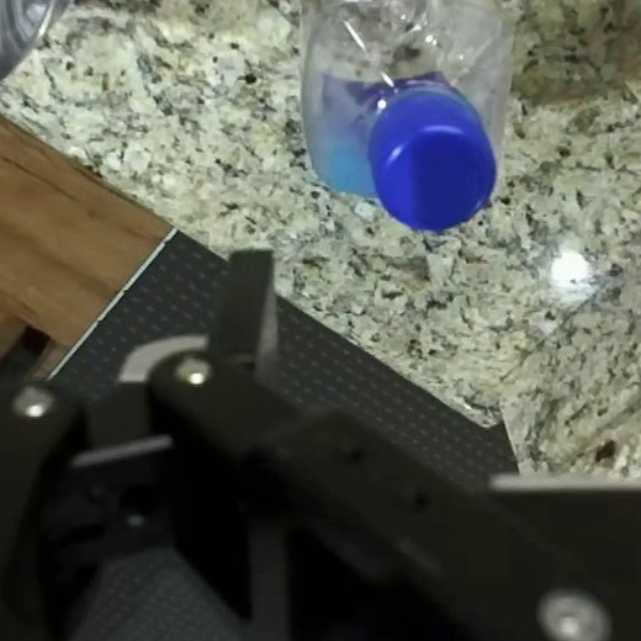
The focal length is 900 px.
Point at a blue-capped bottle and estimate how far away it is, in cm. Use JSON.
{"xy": [403, 22], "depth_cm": 25.3}
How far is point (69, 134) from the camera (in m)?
0.398
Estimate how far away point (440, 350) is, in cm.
46.4
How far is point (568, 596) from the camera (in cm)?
7.1
